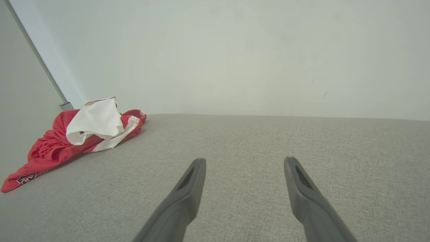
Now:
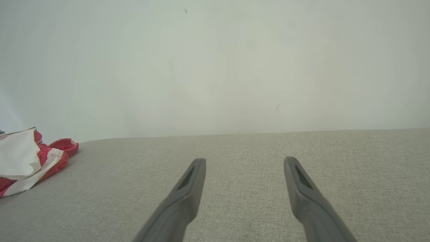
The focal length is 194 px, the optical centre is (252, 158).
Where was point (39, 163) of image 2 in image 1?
[122, 127]
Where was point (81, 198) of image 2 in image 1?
[165, 156]
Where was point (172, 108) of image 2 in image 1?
[224, 89]
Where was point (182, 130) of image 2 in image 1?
[230, 111]
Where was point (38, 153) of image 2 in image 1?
[121, 118]
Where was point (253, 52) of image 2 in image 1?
[309, 38]
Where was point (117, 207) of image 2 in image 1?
hidden
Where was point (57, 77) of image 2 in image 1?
[122, 55]
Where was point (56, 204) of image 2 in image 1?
[144, 159]
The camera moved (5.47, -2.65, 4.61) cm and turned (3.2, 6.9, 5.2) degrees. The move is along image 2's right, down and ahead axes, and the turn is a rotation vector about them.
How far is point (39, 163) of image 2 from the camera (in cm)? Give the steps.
Same point in image 1: (122, 127)
Lens distortion: too large to triangulate
Depth ≈ 32.8 cm
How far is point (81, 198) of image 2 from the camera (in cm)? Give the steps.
Same point in image 1: (165, 156)
Lens distortion: too large to triangulate
Depth ≈ 26.6 cm
